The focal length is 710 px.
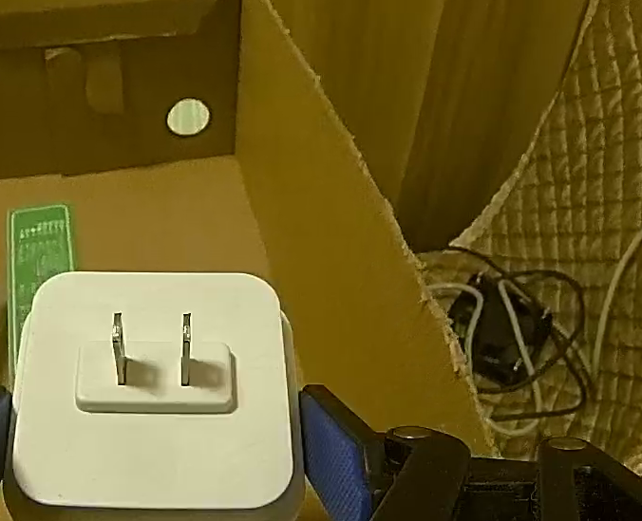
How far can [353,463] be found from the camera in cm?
10.5

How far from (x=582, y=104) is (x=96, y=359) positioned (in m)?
0.702

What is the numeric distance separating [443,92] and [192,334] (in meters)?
0.764

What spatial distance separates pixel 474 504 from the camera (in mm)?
89

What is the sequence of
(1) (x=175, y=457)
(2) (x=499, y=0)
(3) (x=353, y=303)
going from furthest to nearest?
1. (2) (x=499, y=0)
2. (3) (x=353, y=303)
3. (1) (x=175, y=457)

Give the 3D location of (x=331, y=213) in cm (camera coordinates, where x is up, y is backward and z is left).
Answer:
(1.7, -26.2, -0.4)

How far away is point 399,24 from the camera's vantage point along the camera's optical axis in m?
0.764

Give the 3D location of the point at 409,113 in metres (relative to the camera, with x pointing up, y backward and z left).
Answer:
(0.178, -0.859, -0.113)

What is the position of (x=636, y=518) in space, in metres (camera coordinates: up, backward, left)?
(-0.030, -0.075, -0.039)

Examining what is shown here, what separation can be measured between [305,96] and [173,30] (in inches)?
4.69

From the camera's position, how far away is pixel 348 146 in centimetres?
23.5

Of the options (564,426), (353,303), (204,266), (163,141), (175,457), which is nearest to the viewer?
(175,457)

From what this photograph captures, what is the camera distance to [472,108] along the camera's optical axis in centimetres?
87.8

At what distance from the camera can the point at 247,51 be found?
0.360m

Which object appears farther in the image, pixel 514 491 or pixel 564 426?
pixel 564 426

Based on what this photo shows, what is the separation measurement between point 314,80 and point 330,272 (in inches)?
2.91

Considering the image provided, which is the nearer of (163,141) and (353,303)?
(353,303)

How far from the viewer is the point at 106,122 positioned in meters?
0.385

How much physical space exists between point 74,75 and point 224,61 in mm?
84

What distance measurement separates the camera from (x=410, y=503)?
0.082m

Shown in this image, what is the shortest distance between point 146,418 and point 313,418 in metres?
0.031

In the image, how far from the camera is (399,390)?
21.3 centimetres

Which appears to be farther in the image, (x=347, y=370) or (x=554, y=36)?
(x=554, y=36)
